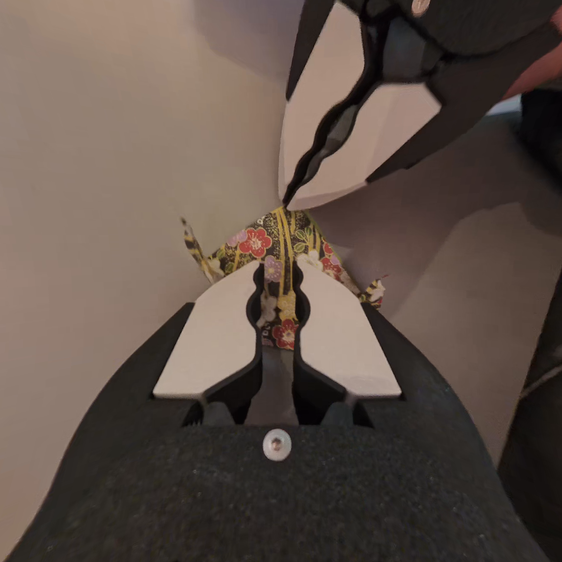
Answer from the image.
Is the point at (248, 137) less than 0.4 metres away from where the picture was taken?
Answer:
yes
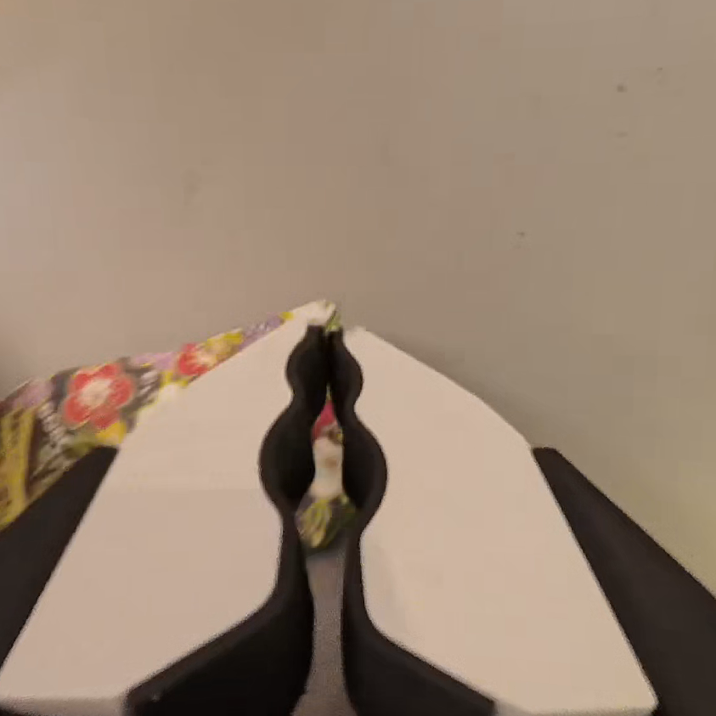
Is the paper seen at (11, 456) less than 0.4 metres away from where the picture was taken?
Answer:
yes
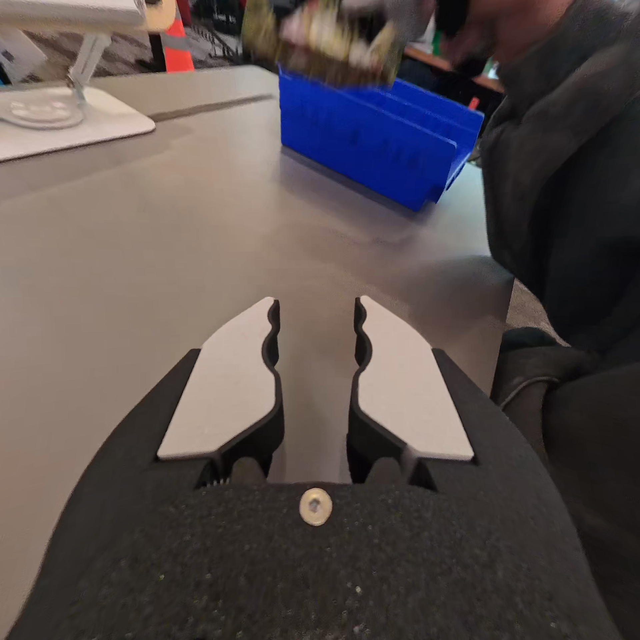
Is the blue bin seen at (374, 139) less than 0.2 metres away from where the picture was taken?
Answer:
no
